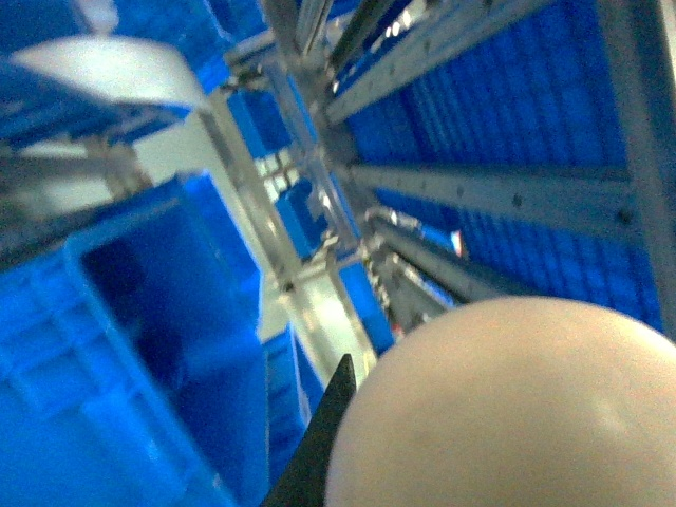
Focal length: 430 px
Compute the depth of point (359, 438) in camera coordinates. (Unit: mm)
80 mm
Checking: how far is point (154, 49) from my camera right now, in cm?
68 cm
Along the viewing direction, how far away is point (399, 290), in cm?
119 cm
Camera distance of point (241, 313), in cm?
77 cm
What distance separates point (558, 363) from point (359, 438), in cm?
4 cm
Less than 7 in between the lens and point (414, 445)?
yes
